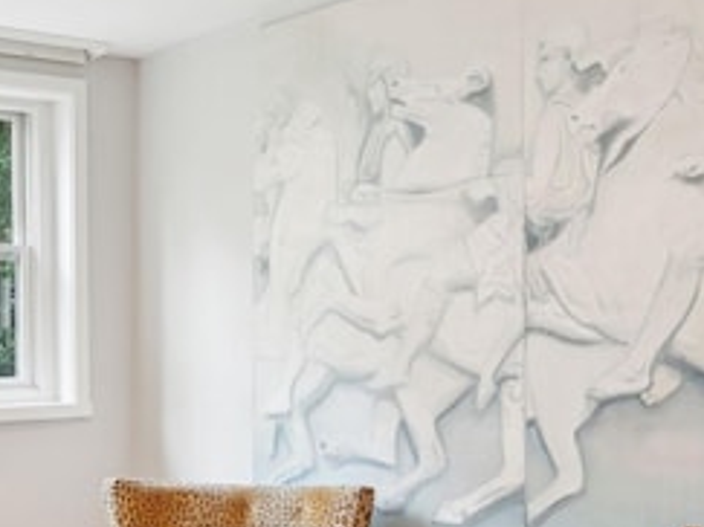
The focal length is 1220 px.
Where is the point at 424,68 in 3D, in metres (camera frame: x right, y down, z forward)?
(0.22, -0.62, 3.97)

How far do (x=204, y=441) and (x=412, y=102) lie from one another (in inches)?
65.5

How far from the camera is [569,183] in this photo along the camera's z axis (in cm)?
353

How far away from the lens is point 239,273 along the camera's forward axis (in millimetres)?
4680

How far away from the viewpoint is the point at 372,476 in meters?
4.07

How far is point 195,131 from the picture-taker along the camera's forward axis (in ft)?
16.1

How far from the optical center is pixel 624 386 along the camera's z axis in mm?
3353

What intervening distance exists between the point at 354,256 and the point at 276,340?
51 cm

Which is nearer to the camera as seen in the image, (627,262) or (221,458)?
(627,262)

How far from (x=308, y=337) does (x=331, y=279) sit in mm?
235

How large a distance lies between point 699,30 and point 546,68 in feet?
1.59

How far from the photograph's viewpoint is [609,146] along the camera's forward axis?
135 inches

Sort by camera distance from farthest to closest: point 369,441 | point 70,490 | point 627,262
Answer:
point 70,490 → point 369,441 → point 627,262

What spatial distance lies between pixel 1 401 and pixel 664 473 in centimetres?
278

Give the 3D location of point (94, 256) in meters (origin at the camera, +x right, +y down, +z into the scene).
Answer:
(-1.09, -0.03, 5.08)

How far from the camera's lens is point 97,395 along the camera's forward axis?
5.05 meters

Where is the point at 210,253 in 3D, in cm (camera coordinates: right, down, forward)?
(-56, -4, 481)

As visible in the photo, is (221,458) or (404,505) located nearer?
(404,505)

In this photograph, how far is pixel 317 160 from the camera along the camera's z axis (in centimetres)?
433

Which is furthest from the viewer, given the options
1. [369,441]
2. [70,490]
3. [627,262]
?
[70,490]

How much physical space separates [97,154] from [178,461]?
133cm

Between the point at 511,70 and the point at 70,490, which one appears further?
the point at 70,490

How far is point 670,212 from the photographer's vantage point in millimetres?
3293
